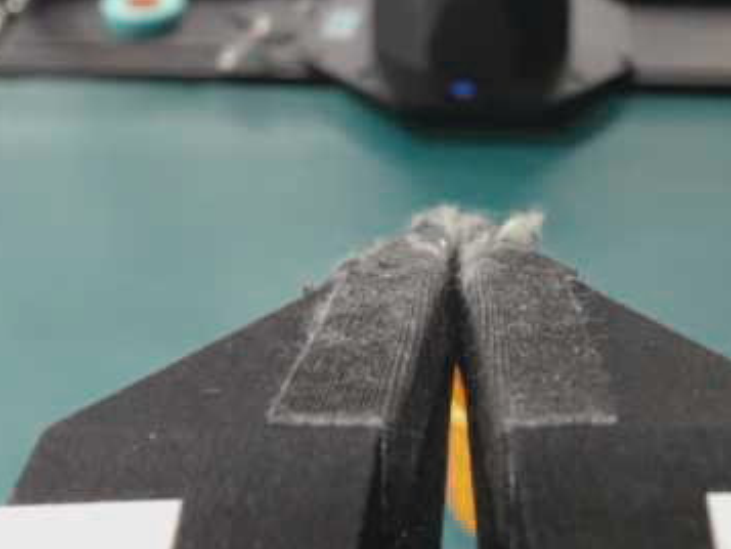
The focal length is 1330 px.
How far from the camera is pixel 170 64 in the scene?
0.822m

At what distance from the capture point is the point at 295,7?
0.887m

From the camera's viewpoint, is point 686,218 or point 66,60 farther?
point 66,60

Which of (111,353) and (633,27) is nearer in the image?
(111,353)

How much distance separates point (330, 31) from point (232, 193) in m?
0.173

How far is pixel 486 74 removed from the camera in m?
0.764

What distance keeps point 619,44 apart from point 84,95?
325mm

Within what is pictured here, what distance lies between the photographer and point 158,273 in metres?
0.641

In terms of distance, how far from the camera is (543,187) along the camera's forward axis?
70.4 cm

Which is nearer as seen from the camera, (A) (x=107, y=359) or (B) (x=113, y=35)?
(A) (x=107, y=359)

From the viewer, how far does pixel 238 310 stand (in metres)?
0.616

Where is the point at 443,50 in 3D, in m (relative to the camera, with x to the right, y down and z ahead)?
(0.044, -0.128, 0.757)

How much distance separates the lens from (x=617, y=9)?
85.8cm

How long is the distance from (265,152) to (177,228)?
8.6cm

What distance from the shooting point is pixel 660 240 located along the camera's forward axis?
25.95 inches

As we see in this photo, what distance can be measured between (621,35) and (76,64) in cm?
33.8

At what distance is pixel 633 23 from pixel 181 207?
35.4 centimetres

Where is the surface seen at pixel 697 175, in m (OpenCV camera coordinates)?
(0.180, -0.054, 0.713)

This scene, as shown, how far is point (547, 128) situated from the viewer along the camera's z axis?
2.487 feet

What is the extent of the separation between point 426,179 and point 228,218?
10.8 cm

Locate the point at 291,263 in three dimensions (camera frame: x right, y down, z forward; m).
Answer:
(-0.035, -0.006, 0.648)
